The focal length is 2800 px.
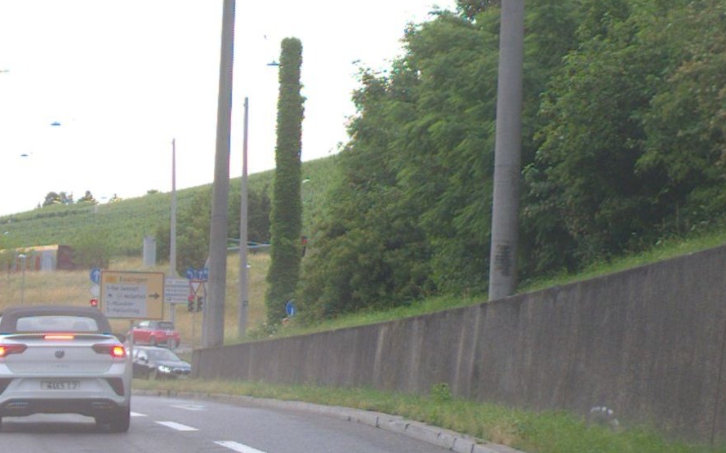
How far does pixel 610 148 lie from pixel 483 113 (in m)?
6.23

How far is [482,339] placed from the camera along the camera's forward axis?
38.7 m

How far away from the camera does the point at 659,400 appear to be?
26871mm

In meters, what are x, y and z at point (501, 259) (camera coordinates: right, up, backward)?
(2.18, -0.52, -44.07)

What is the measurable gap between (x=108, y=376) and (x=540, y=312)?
5.58m

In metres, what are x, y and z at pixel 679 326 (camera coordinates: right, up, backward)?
(2.96, -0.94, -26.38)

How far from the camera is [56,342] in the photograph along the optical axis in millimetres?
32477

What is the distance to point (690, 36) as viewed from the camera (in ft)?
99.4

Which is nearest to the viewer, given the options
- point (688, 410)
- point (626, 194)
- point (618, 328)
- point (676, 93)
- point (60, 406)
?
point (688, 410)

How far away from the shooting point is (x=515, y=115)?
41015mm

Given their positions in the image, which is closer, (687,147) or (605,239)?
(687,147)

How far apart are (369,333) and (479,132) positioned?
9.35 meters

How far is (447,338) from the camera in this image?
137 feet

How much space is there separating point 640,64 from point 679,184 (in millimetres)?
2834

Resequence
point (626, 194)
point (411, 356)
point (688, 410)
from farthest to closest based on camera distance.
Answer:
point (411, 356) > point (626, 194) > point (688, 410)

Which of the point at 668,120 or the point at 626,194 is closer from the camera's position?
the point at 668,120

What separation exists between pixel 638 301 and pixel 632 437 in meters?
3.48

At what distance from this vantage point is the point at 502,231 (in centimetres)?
4199

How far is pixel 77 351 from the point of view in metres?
32.5

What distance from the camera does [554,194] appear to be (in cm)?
3951

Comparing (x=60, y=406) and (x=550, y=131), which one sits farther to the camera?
(x=550, y=131)

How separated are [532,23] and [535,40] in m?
0.23

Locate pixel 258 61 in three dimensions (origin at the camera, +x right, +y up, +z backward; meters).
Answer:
(-2.54, 3.97, -67.95)
